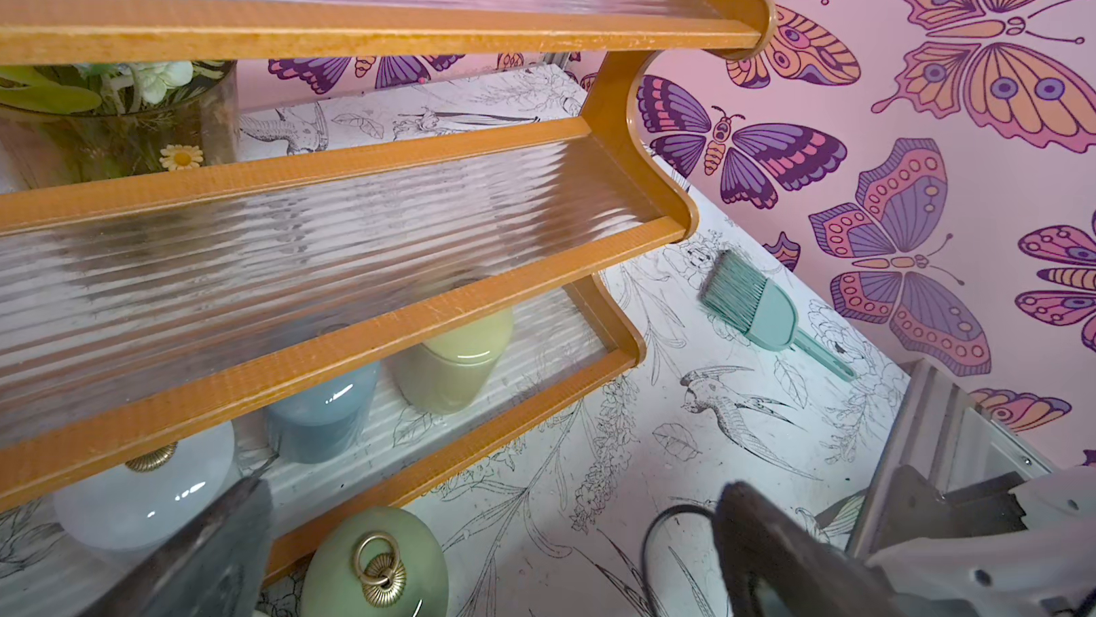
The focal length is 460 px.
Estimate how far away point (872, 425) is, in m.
0.513
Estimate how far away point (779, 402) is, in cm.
49.0
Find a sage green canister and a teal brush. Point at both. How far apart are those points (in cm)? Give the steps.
Sage green canister: at (375, 592), depth: about 22.5 cm
Teal brush: at (742, 295), depth: about 57.0 cm
Offset across the image: about 38.2 cm
Depth offset = 57.0 - 22.5 = 34.5 cm
Straight-line distance = sqrt(offset across the image^2 + depth offset^2) = sqrt(38.2^2 + 34.5^2) = 51.5 cm
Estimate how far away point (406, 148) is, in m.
0.330
